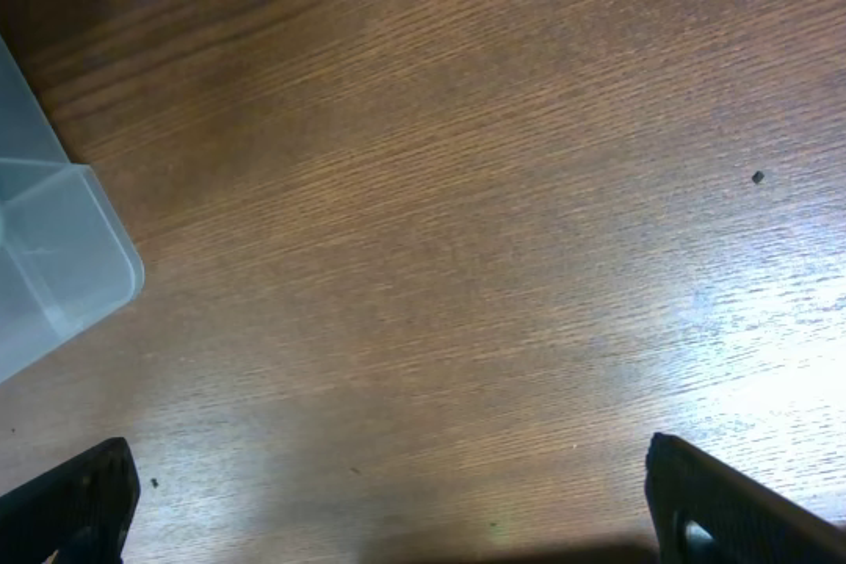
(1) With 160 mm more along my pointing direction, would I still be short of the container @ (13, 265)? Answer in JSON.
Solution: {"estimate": true}
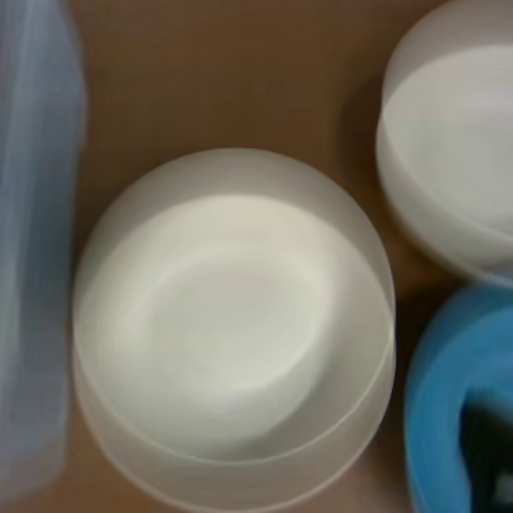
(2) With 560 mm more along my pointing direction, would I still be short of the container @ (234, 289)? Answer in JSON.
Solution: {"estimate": false}
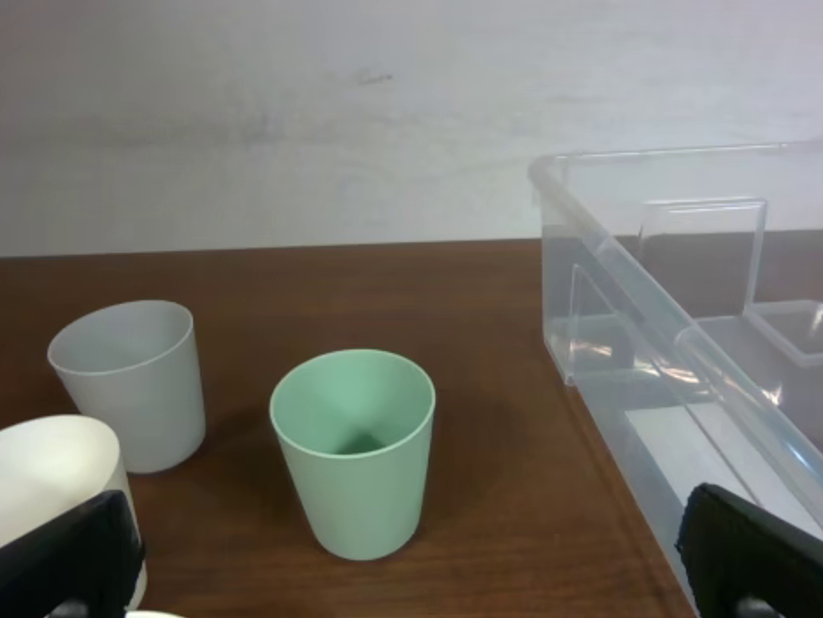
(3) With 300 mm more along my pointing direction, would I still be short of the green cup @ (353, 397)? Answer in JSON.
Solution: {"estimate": false}
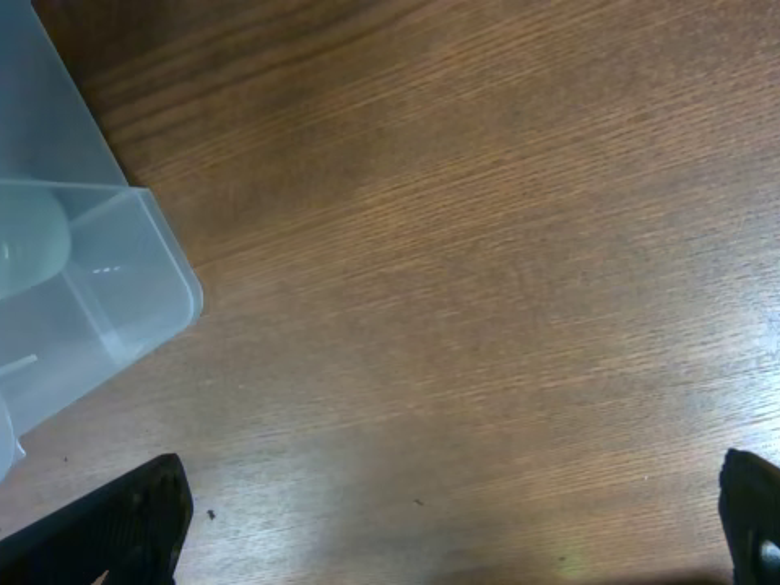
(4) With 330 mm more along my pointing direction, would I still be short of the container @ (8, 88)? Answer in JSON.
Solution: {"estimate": false}
